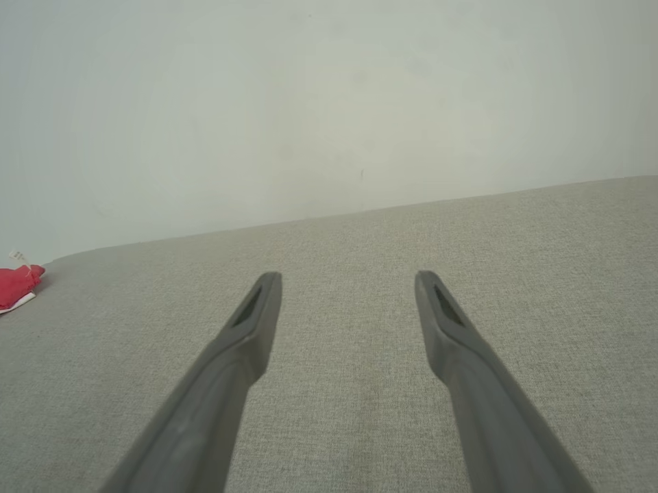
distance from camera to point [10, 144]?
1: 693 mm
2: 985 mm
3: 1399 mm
1: 693 mm
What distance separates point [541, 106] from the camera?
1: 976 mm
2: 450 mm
2: 450 mm
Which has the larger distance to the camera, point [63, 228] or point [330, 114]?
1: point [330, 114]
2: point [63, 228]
2: point [63, 228]
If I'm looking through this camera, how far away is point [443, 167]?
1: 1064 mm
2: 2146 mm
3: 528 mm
3: 528 mm
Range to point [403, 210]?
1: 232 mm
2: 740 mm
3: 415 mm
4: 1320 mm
3: 415 mm
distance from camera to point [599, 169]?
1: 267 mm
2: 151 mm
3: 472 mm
3: 472 mm
